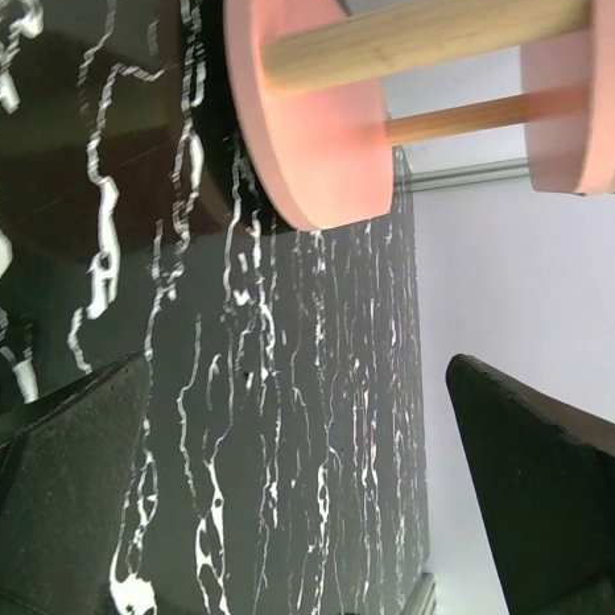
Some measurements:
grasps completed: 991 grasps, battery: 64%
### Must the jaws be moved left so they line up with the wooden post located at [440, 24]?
No

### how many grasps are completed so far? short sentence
991 grasps are completed so far.

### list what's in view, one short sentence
Two dark gripper fingers, a pink object with wooden rods, a black surface with white veins, and a pale wall or panel.

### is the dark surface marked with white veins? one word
Yes

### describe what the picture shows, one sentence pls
A gripper's dark fingers are over a black, white-veined surface, near a pink object with light wooden rods between its two rounded ends.

